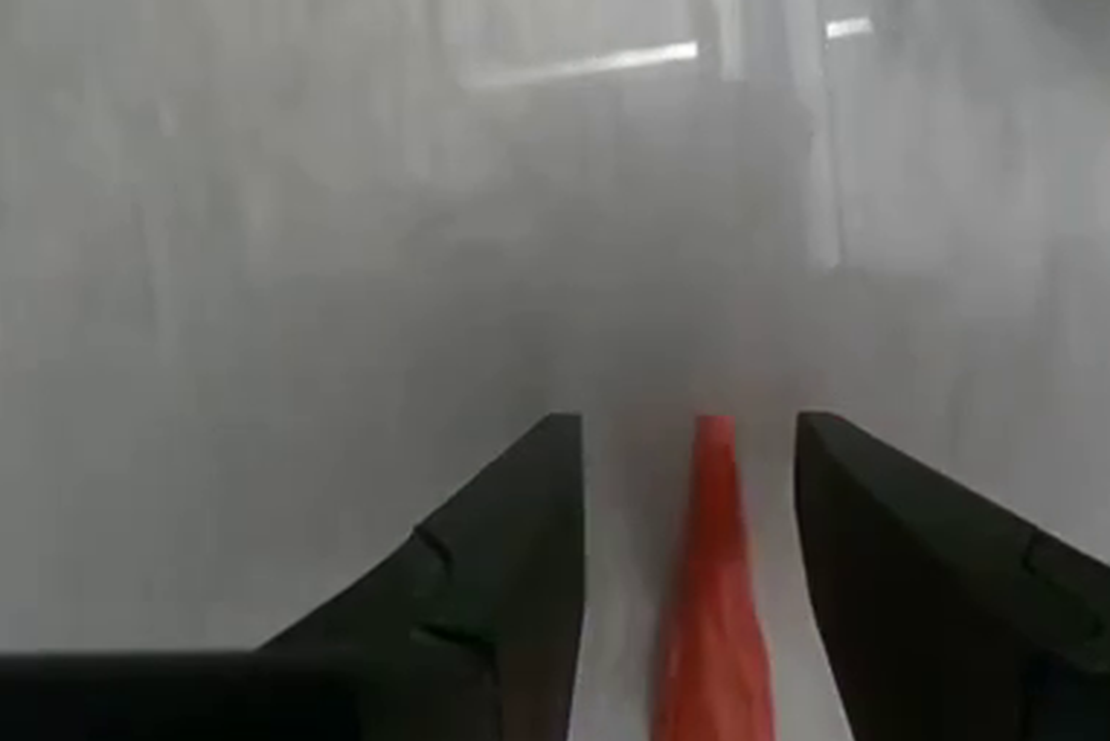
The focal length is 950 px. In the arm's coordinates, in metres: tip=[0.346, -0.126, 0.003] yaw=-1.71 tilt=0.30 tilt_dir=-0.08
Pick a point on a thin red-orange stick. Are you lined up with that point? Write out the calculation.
Thin red-orange stick: pixel (704, 608)
Spot straight below the gripper: (680, 440)
Offset right in the picture ≈ 0.003 m
Offset up in the picture ≈ -0.020 m
Picture right, in the arm's axes = (cos(yaw), sin(yaw)) = (cos(-1.71), sin(-1.71)) = (-0.139, -0.990)
Picture up, in the arm's axes = (-sin(yaw), cos(yaw)) = (0.990, -0.139)
Move = offset right · picture right + offset up · picture up = 0.003 · (-0.139, -0.990) + (-0.020) · (0.990, -0.139) = (-0.020, 0.000) m
Goal = tip + move = (0.346, -0.126) + (-0.020, 0.000) = (0.326, -0.126) m
Length of the move = √((-0.020)² + 0.000²) = 0.02000 m
Lined up (within 0.02 m)? 0.02000 ≥ 0.02, so no
